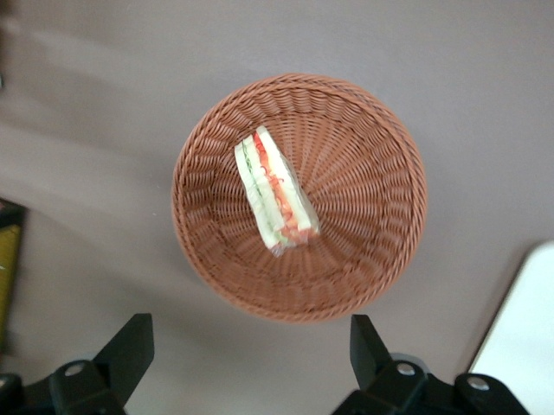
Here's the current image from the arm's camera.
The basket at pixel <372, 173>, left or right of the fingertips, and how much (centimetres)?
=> 13 to the right
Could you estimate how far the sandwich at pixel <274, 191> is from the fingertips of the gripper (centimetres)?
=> 19
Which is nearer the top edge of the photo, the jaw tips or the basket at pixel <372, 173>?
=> the basket at pixel <372, 173>
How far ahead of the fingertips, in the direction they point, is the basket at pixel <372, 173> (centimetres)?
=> 26
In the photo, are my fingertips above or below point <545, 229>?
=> below
